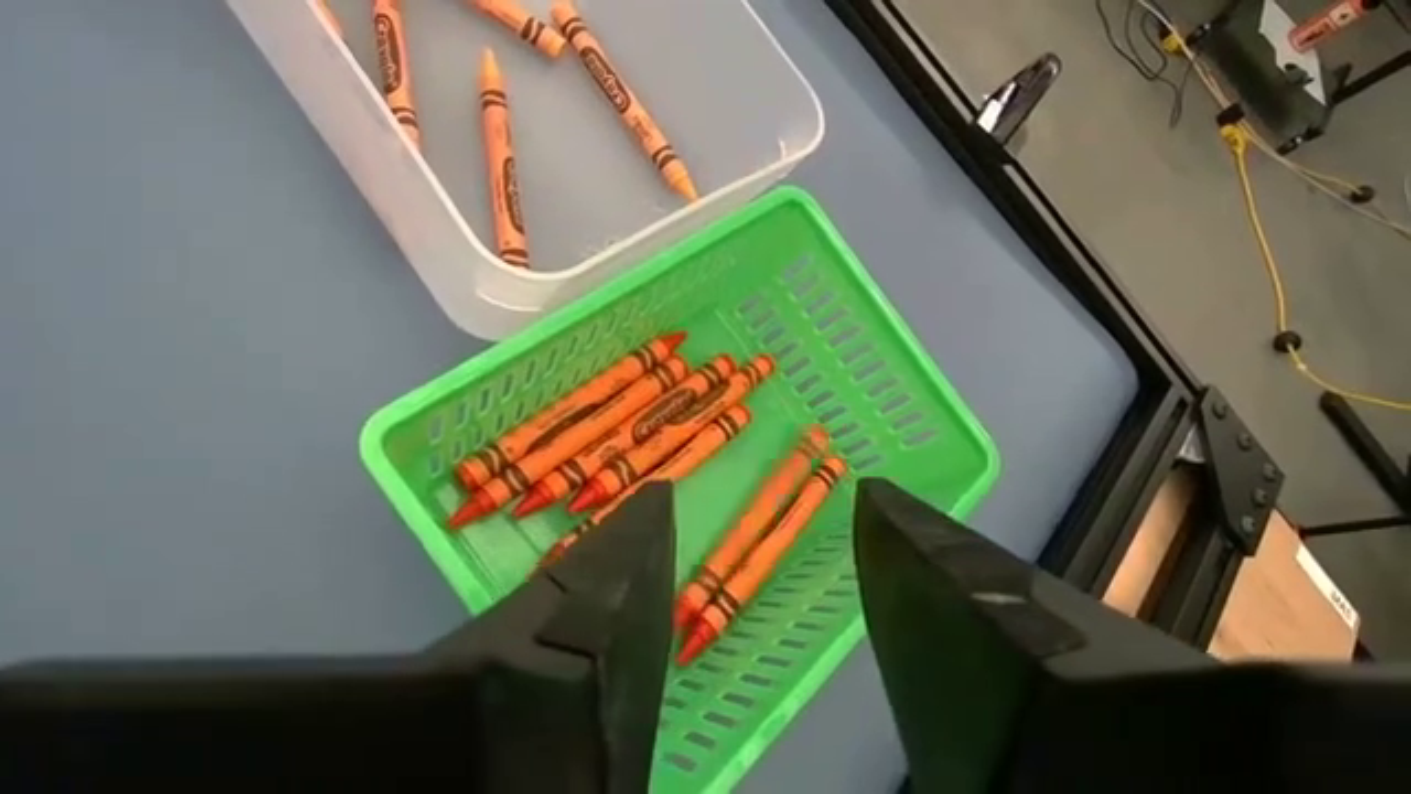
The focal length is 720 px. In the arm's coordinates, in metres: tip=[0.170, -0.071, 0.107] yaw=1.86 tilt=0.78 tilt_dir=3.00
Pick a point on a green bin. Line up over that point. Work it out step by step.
Green bin: pixel (442, 477)
Going straight down, the gripper lands at: (587, 581)
Offset right in the picture: about -0.045 m
Offset up in the picture: about 0.027 m
Picture right, in the arm's axes = (cos(yaw), sin(yaw)) = (cos(1.86), sin(1.86)) = (-0.285, 0.958)
Picture up, in the arm's axes = (-sin(yaw), cos(yaw)) = (-0.958, -0.285)
Move = offset right * picture right + offset up * picture up = -0.045 * (-0.285, 0.958) + 0.027 * (-0.958, -0.285) = (-0.013, -0.051) m
New position = tip + move = (0.170, -0.071) + (-0.013, -0.051) = (0.157, -0.122) m
Length of the move = sqrt((-0.013)^2 + (-0.051)^2) = 0.053 m
Lined up before moving (within 0.02 m)? 0.053 >= 0.02, so no
